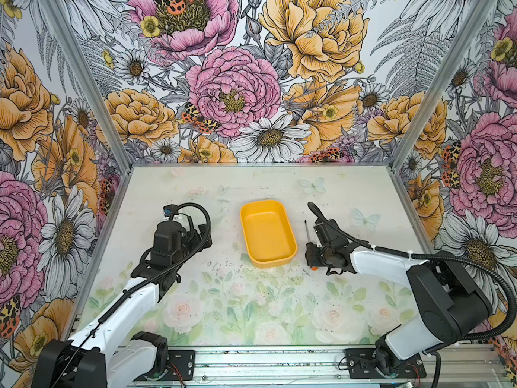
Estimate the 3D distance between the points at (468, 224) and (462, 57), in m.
0.523
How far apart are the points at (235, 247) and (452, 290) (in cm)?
63.3
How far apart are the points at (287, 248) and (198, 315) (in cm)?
35.8
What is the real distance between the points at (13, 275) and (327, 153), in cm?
113.7
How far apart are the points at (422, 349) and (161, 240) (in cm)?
58.5
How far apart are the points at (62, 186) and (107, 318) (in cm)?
54.9
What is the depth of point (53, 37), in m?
0.814
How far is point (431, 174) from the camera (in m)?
1.047
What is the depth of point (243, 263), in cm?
94.7
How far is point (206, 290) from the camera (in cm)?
89.0
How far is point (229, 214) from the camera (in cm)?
108.3
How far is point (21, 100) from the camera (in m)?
0.700
